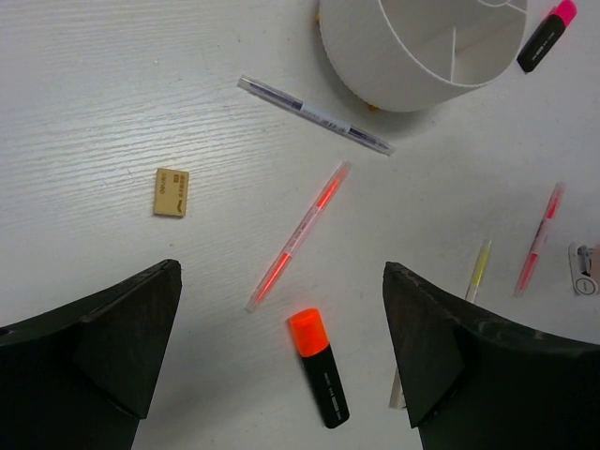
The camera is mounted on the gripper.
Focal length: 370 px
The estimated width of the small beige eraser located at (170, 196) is 21 millimetres.
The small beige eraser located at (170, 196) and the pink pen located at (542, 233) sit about 419 millimetres from each other.
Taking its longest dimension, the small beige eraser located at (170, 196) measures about 33 millimetres.
